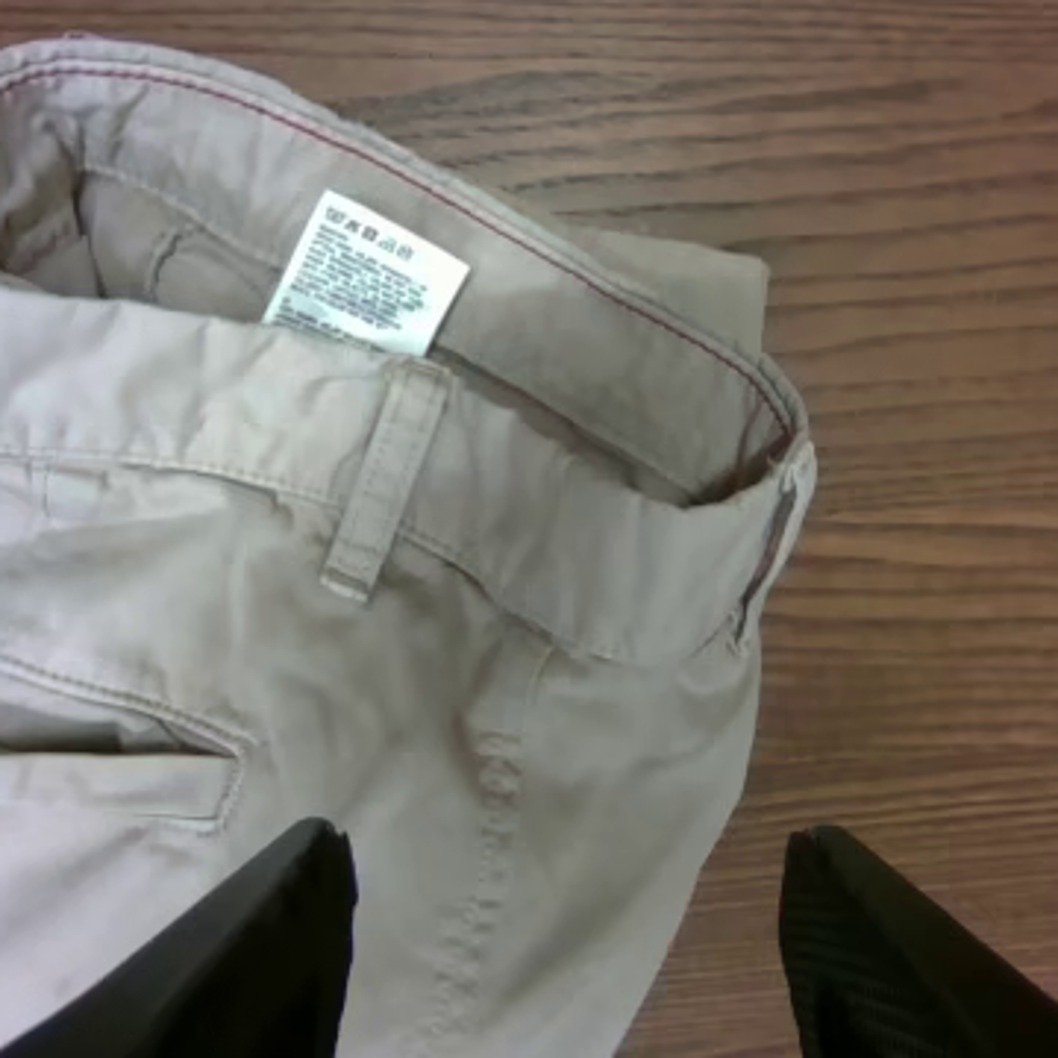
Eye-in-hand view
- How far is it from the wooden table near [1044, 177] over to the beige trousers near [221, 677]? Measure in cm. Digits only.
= 25.4
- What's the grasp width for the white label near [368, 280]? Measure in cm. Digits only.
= 3.9
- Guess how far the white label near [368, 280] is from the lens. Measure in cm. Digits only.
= 23.2
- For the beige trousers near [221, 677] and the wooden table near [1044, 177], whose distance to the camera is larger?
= wooden table
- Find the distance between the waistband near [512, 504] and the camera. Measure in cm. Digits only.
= 23.2
